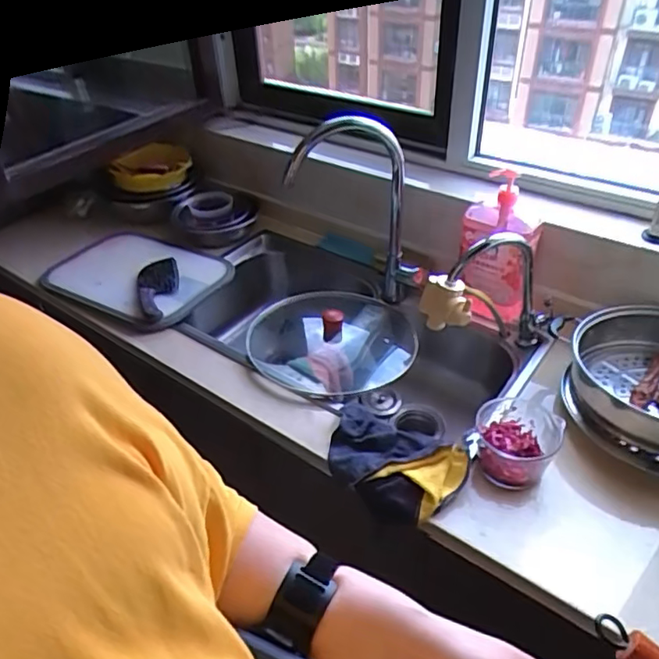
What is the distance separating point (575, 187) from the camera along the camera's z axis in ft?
3.495

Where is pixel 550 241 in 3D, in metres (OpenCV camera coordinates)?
(0.424, -0.169, 1.097)

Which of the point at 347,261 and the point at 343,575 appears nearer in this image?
the point at 343,575

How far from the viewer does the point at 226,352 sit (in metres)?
1.045

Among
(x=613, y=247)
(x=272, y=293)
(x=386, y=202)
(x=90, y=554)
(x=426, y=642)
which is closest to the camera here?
(x=90, y=554)

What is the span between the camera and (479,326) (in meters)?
1.115

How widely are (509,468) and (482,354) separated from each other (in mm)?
385

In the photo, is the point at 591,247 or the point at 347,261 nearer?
the point at 591,247

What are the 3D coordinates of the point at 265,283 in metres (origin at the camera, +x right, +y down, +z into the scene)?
(-0.153, -0.112, 1.372)

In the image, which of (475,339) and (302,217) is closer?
(475,339)

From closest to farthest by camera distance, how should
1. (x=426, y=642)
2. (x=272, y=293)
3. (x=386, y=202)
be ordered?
(x=426, y=642) → (x=386, y=202) → (x=272, y=293)

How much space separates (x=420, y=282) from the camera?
3.621ft

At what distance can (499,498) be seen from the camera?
844 mm

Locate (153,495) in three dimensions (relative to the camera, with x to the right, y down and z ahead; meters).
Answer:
(-0.080, 0.076, 0.260)

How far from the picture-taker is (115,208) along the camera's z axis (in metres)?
1.377

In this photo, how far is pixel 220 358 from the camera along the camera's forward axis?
40.81 inches

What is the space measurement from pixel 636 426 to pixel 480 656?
58.0cm

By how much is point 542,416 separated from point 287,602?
0.563 meters

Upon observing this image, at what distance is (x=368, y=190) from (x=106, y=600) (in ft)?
3.709

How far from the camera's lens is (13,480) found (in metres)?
0.206

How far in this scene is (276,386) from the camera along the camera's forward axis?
0.989m

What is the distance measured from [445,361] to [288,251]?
0.448m

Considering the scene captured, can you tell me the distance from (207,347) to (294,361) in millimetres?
168
